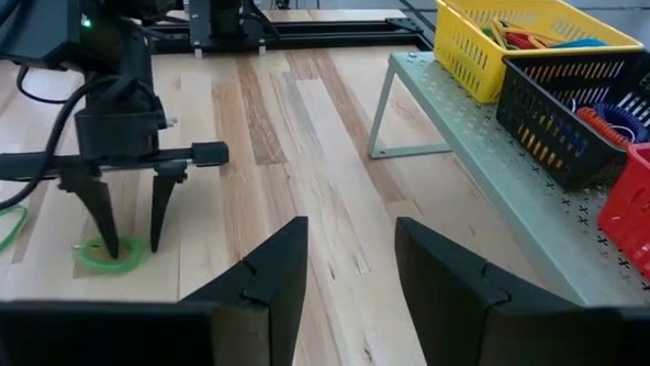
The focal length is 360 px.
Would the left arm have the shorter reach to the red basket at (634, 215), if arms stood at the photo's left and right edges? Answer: No.
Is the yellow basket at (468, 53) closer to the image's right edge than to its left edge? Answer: Yes.
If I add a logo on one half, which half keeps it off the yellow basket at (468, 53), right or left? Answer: Left.
